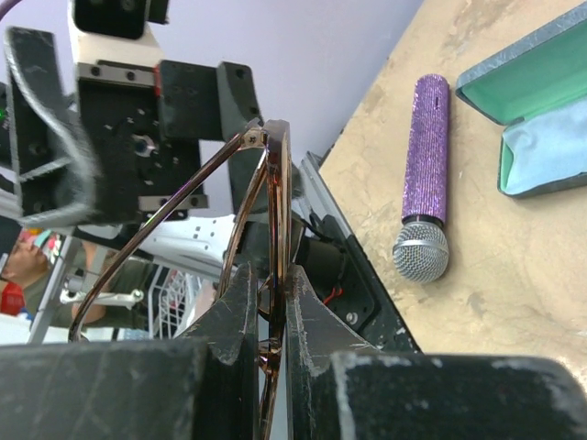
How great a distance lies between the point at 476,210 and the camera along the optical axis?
1.229ft

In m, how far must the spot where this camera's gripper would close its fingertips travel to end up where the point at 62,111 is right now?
0.125

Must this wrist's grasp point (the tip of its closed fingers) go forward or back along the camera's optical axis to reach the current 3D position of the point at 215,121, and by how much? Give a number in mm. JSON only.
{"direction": "forward", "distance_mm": 114}

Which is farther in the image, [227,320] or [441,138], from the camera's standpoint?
[441,138]

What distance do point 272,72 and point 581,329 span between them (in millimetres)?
550

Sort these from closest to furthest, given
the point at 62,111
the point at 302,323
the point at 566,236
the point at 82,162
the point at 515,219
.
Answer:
the point at 302,323, the point at 82,162, the point at 62,111, the point at 566,236, the point at 515,219

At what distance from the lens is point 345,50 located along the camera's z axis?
26.01 inches

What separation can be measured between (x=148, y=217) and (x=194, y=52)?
0.468 m

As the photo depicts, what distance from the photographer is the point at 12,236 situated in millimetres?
977

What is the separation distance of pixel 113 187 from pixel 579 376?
310mm

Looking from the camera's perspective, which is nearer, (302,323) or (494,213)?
(302,323)

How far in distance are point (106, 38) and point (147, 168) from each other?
0.083 m

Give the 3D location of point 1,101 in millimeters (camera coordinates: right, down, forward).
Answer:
(-191, -78, 250)

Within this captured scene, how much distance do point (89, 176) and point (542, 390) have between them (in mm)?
151

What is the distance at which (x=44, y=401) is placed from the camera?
0.100 ft

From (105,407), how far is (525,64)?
1.124ft

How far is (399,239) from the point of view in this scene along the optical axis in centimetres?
37.9

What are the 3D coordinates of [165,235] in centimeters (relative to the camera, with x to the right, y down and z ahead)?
(-17.5, 2.1, 53.4)

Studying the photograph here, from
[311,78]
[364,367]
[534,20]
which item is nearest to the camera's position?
[364,367]

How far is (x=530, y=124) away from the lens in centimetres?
33.1

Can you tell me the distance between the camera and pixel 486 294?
13.22 inches

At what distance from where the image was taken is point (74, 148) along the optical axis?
0.155m

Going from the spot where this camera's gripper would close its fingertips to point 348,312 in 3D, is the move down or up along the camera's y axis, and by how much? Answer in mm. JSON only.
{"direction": "down", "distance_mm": 81}

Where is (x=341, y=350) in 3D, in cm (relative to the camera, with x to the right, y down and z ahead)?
(0.9, 2.4, 7.3)

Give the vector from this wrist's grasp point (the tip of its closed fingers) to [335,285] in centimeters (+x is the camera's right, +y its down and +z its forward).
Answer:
(6.0, 5.4, 35.4)

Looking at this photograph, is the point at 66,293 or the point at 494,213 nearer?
the point at 494,213

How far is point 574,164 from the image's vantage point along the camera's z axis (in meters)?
0.295
